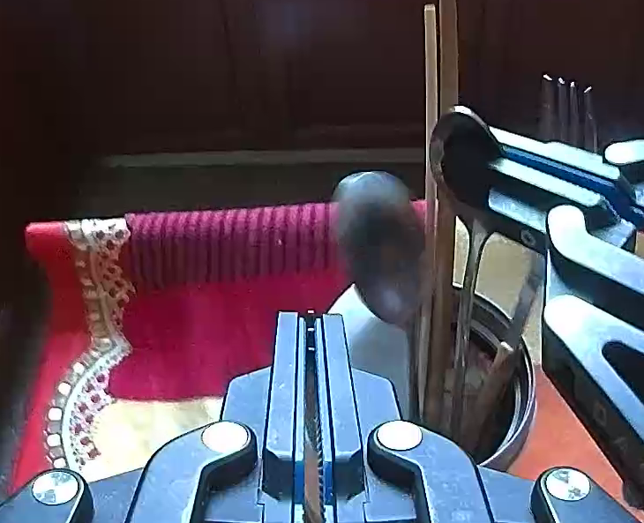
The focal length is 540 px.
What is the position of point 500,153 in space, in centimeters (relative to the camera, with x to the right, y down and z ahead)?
(4.9, -2.9, 14.2)

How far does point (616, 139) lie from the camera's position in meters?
1.051

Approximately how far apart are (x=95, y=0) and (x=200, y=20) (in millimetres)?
204

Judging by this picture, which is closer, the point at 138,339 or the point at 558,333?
the point at 558,333

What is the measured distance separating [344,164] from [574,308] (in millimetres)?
1068

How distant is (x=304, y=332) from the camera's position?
117mm

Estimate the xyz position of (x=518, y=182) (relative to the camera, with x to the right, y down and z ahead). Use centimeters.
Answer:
(5.1, -2.0, 13.3)

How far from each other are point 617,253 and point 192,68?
3.255ft

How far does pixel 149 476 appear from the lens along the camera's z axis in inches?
2.84

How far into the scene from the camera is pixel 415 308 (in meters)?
0.188

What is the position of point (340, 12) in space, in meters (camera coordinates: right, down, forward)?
(0.035, -0.431, 0.878)

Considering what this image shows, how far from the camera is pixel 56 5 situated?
0.855 metres

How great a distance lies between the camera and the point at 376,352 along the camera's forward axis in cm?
19.4

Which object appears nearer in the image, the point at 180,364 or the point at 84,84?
the point at 180,364

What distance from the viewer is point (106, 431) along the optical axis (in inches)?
11.98

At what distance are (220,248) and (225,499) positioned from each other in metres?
0.263

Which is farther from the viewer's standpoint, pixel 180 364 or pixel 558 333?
pixel 180 364

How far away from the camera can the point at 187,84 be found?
3.283 ft

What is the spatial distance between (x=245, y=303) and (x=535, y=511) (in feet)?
0.875

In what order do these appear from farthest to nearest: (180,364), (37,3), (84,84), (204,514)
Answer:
(84,84), (37,3), (180,364), (204,514)

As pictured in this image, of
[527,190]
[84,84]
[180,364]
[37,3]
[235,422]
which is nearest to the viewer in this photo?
[235,422]

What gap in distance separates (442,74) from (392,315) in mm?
84

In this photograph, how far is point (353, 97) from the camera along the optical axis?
102.3cm
